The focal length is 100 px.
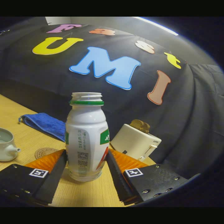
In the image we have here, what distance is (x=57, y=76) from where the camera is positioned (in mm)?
439

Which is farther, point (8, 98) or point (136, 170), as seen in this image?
point (8, 98)

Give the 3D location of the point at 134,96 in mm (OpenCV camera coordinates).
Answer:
(146, -105, 552)

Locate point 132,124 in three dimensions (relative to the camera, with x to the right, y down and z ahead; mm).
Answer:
(110, 69, 471)

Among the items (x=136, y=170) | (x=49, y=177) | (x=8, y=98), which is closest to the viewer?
(x=49, y=177)

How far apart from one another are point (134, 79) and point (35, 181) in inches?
24.54

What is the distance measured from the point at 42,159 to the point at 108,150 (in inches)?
3.80

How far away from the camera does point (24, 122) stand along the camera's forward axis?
0.250 m

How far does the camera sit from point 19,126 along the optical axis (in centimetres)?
21.1

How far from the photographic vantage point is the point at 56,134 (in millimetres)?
304

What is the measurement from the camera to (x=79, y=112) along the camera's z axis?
0.336 ft

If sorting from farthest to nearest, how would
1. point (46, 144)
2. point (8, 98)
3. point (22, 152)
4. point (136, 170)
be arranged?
point (8, 98)
point (46, 144)
point (22, 152)
point (136, 170)

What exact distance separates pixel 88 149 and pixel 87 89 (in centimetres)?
44.0

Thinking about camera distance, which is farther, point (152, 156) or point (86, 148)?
point (152, 156)

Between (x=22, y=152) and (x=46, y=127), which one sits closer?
(x=22, y=152)

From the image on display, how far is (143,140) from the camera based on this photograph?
0.336m

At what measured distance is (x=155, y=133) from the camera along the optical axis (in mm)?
627

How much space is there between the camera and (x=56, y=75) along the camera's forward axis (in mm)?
438

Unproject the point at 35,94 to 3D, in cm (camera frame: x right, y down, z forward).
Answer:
(-44.5, -14.0, 42.1)

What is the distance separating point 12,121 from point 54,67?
0.428 meters

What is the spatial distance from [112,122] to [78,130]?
0.449 m

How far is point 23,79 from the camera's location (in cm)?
38.2

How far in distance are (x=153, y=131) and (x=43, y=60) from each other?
0.934 metres
